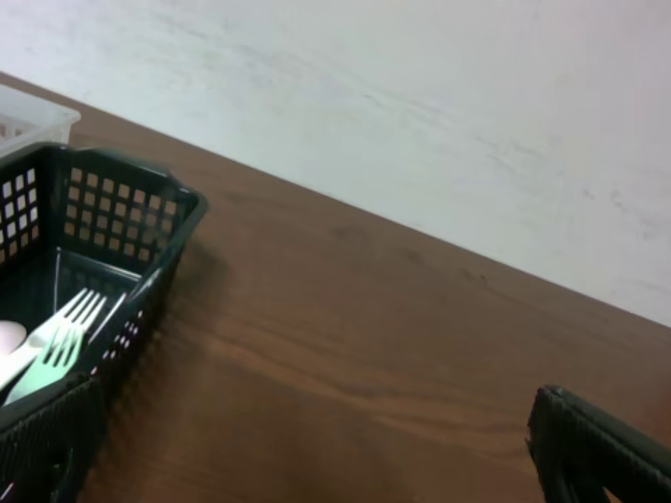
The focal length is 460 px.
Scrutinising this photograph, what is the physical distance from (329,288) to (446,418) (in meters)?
0.157

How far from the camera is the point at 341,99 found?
54.5 centimetres

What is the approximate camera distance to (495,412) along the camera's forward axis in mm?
377

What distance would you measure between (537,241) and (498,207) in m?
0.076

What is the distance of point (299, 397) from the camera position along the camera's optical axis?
316 mm

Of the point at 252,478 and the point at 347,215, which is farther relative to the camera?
the point at 347,215

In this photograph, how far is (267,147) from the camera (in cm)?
58.4

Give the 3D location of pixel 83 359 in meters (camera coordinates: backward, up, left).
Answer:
(-0.178, -0.044, 0.102)

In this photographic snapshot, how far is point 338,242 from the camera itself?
0.520 metres

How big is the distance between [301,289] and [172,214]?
0.482 ft

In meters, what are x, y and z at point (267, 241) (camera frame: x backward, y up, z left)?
(-0.472, 0.011, 0.071)

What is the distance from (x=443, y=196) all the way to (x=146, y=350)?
41.9 centimetres

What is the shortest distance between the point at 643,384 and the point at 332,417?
0.386m

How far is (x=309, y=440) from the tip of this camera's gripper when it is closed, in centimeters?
21.4

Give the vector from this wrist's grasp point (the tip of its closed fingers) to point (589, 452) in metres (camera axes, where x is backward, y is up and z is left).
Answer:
(0.017, 0.001, -0.048)

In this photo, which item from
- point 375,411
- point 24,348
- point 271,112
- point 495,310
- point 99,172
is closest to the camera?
point 24,348

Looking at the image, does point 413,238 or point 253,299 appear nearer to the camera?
point 253,299

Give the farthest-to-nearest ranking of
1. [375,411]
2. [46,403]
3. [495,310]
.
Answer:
[495,310] → [375,411] → [46,403]

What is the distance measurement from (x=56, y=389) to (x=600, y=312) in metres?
0.682

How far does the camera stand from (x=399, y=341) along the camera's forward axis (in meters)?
0.411

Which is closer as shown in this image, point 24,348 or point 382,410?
point 24,348

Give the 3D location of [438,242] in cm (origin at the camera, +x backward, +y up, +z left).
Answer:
(-62.4, 1.2, -13.9)

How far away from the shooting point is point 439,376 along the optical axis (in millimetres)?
391

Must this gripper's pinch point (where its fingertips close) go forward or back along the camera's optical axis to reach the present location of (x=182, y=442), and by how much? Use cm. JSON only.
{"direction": "forward", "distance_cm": 16.3}

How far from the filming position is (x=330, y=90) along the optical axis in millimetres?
541

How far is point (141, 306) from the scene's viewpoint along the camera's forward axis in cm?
25.1

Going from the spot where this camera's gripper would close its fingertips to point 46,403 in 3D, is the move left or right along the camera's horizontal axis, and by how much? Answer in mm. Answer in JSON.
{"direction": "left", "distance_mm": 46}
